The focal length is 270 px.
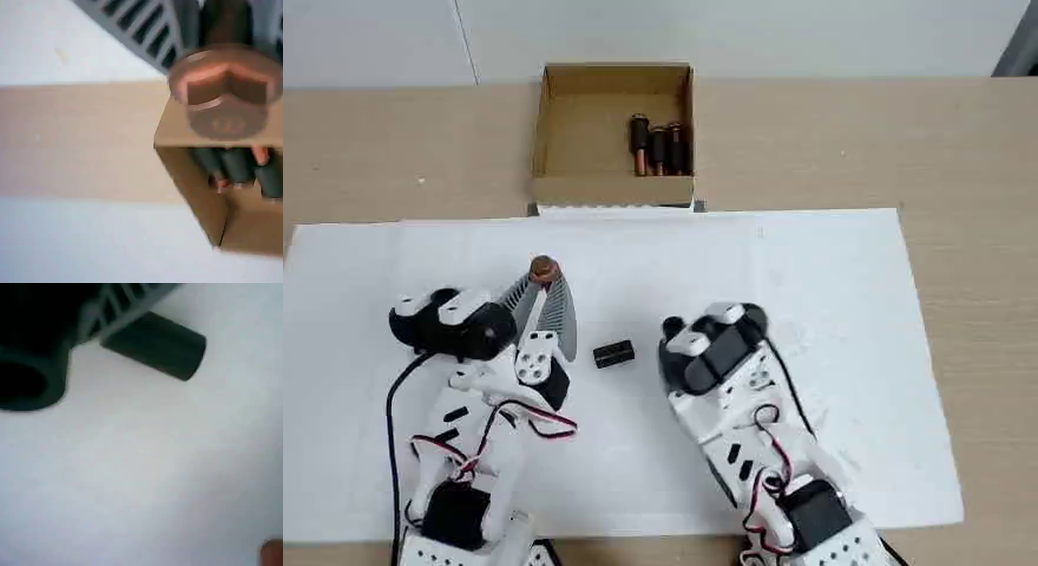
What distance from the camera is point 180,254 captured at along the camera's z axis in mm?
370

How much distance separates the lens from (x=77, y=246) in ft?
1.390

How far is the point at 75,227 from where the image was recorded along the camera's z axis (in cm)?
41.4

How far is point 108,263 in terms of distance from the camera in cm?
41.5

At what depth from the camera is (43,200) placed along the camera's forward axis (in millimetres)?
416
